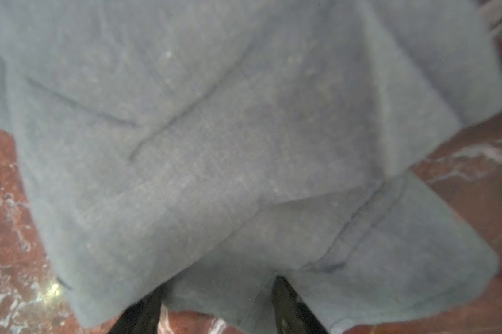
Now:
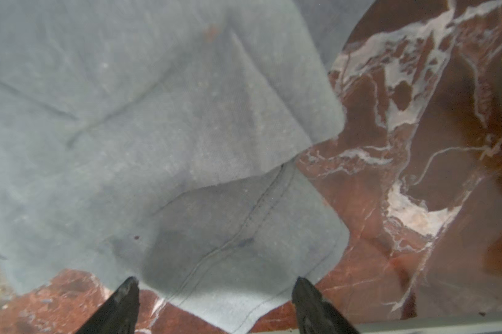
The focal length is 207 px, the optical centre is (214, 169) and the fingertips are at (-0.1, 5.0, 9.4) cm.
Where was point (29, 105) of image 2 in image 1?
[88, 117]
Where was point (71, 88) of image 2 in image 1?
[131, 90]
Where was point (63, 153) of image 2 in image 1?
[124, 169]
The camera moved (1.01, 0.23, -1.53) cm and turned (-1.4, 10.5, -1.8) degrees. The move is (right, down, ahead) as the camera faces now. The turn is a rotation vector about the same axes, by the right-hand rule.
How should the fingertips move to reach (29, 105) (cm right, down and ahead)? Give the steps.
In image 1: (88, 117)
Lens distortion: small
With the camera's turn undone = (88, 117) rotated by (1.4, -10.5, 1.8) degrees = (30, 98)
Disparity in y = 98 − 105 = -7 px, too small to triangulate
Depth ≈ 7.9 cm
Right of the camera ≈ -7.0 cm
Down from the camera ≈ -2.3 cm
Offset = (right, down, depth) − fingertips = (-7.0, -2.3, 7.9) − (-0.1, 5.0, 9.4) = (-6.9, -7.3, -1.5) cm
If I closed now, would that point be between the fingertips? no
